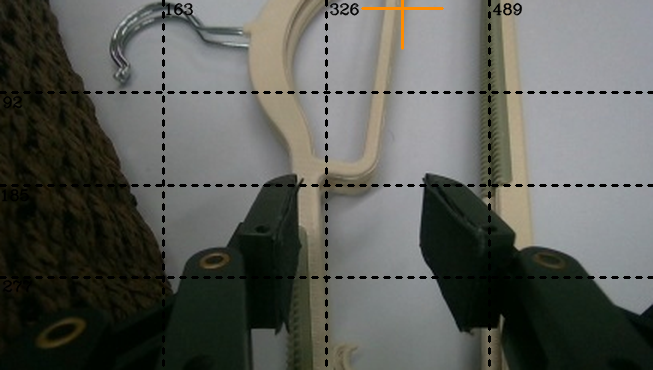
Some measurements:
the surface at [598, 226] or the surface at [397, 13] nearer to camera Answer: The surface at [598, 226], I think.
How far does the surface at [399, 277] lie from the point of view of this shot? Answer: Looks like 137mm.
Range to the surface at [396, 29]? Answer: I'd estimate 188mm.
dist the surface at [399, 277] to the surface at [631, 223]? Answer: That's roughly 98mm.
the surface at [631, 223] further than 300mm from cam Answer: no
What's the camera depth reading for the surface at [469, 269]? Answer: Approximately 72mm.
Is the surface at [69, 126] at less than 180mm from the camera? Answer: yes
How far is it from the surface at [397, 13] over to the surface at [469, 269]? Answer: About 165mm.
